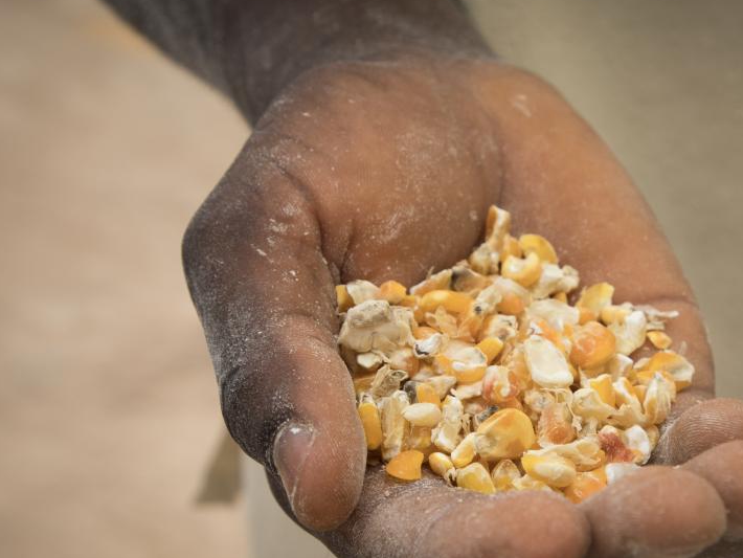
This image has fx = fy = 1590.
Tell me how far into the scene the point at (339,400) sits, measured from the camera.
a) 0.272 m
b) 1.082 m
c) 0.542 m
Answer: a) 0.272 m
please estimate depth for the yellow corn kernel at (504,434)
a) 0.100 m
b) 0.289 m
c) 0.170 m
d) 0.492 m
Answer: b) 0.289 m
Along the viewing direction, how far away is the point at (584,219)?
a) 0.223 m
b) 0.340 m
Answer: b) 0.340 m
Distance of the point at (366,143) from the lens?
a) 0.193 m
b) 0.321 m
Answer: b) 0.321 m
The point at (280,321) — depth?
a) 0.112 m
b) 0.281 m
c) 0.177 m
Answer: b) 0.281 m
